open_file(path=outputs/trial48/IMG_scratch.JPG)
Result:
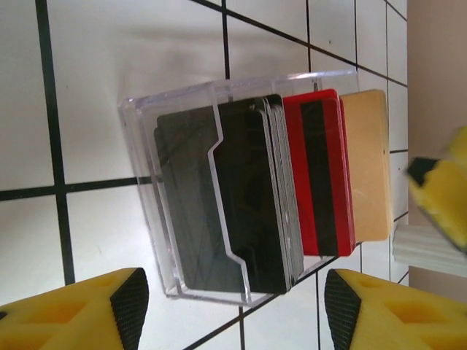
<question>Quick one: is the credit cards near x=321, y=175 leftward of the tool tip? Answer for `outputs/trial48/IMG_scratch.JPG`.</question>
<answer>Nope</answer>
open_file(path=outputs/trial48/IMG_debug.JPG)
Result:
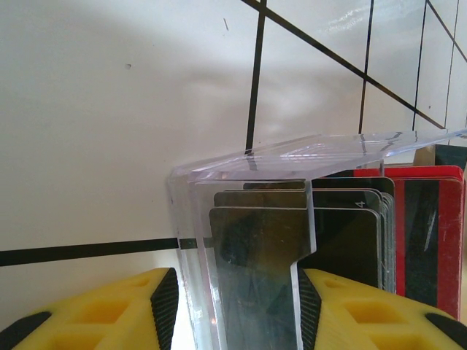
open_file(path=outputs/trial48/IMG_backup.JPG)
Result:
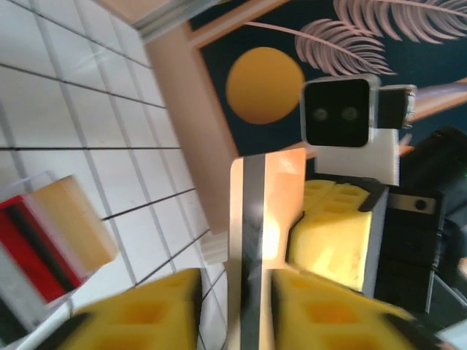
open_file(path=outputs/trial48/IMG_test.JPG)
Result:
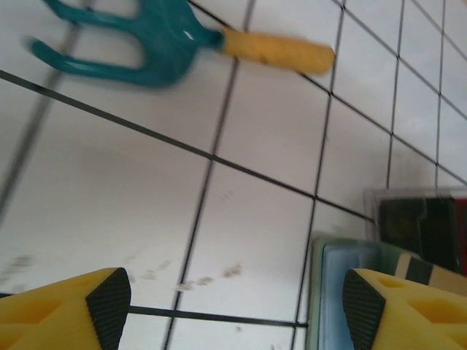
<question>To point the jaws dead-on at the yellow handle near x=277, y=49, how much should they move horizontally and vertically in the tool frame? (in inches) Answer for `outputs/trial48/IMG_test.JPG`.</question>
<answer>1.2 inches right, 2.4 inches up</answer>
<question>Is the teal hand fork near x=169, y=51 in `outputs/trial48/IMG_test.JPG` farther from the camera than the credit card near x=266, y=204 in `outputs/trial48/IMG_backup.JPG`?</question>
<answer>Yep</answer>
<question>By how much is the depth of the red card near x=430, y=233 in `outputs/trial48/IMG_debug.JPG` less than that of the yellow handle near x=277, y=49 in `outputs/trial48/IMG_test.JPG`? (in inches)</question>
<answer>4.0 inches</answer>
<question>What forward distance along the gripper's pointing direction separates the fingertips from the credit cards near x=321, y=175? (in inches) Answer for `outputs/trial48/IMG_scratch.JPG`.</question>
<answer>2.8 inches</answer>
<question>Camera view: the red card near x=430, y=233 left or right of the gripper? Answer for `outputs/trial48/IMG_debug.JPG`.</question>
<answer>Right</answer>
